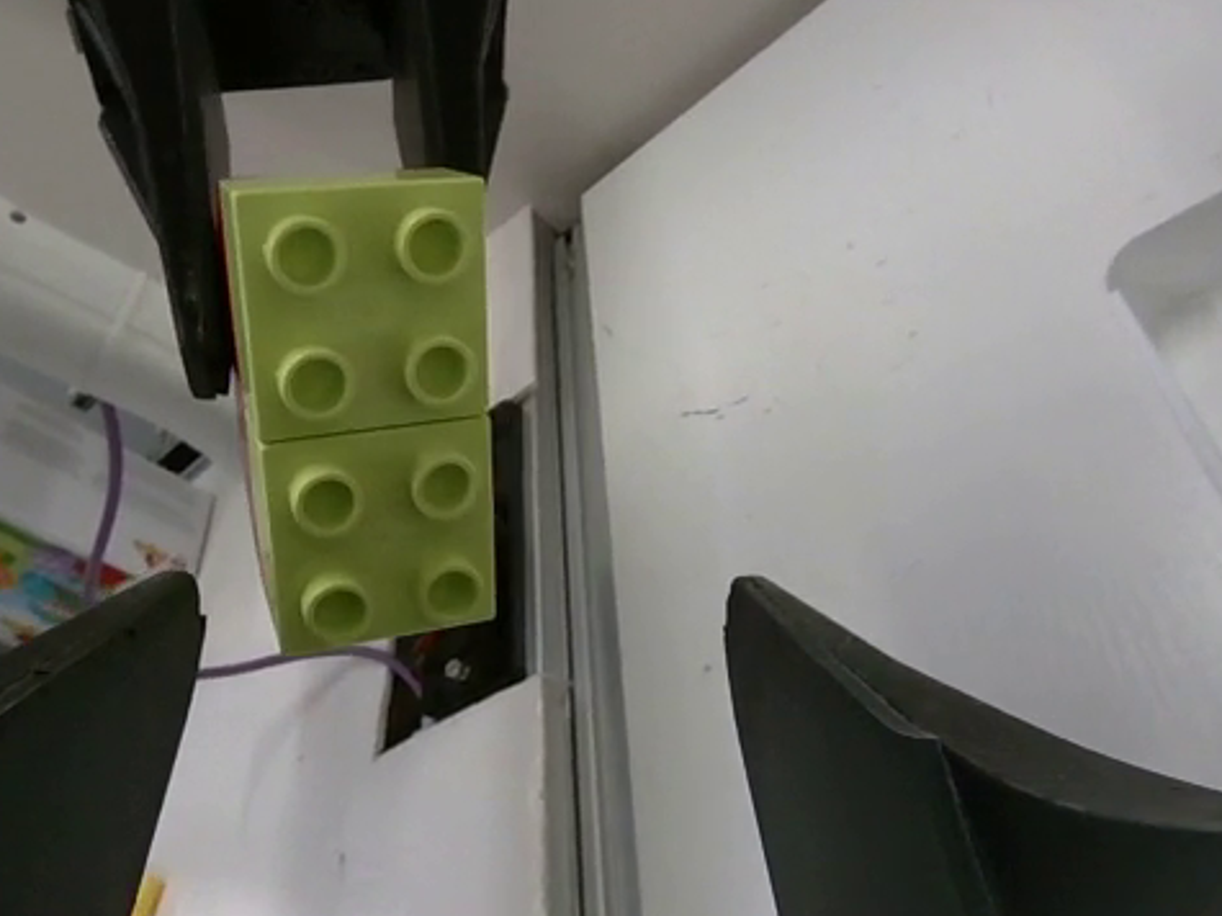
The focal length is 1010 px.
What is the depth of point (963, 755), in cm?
8.0
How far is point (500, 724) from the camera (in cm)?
49.3
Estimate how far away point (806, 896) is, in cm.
10.8
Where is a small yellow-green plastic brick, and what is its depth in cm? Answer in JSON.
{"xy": [358, 276], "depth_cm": 12.6}
